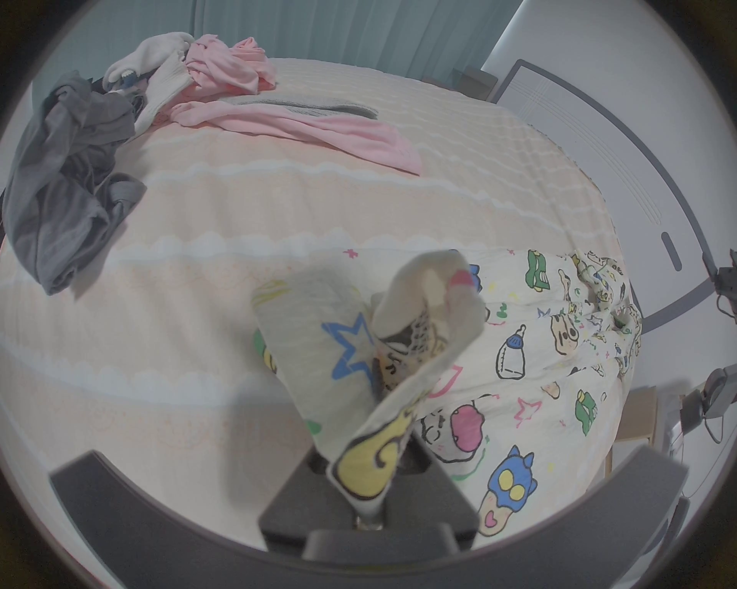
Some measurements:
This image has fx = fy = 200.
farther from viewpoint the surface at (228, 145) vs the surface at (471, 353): surface at (228, 145)
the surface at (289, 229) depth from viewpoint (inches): 4.2
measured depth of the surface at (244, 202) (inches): 4.2
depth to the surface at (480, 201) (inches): 7.3
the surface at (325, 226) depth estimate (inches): 4.5
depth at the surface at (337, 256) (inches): 4.2
